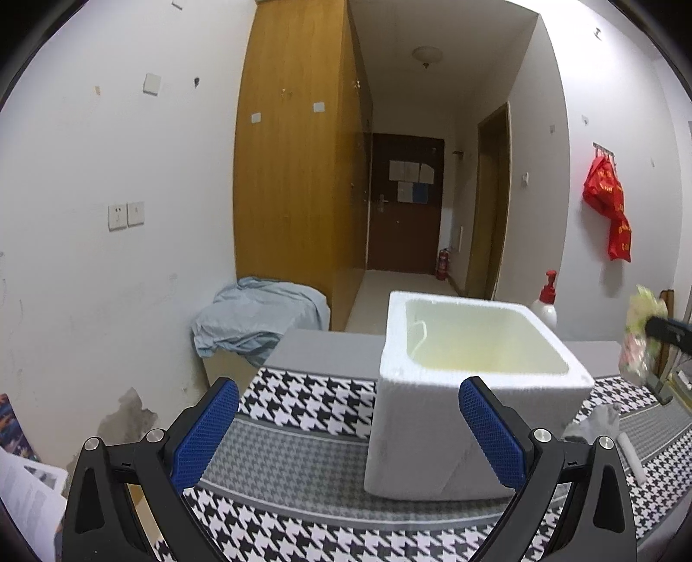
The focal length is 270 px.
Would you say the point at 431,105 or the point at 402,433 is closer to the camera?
the point at 402,433

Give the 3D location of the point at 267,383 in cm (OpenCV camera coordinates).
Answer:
(-12.8, 13.1, 39.5)

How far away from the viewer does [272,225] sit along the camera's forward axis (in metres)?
1.385

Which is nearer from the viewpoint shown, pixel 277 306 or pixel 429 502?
pixel 429 502

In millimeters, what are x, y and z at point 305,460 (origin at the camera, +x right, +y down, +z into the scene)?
(-49, 184, 265)

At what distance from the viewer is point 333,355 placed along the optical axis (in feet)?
1.571

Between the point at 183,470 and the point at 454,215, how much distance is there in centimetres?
387.7

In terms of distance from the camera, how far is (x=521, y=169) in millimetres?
1474

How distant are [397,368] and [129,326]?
1.005 m

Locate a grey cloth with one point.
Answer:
[599, 422]

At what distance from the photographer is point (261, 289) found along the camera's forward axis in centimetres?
142.5

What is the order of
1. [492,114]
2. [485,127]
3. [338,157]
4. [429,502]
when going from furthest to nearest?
[485,127]
[492,114]
[338,157]
[429,502]

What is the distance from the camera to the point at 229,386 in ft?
0.331

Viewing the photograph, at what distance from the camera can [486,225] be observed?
2497 millimetres

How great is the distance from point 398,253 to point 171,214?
333.9 cm

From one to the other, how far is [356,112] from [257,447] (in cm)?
219.9

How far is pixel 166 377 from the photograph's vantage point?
0.932 m

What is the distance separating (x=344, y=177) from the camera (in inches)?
60.98
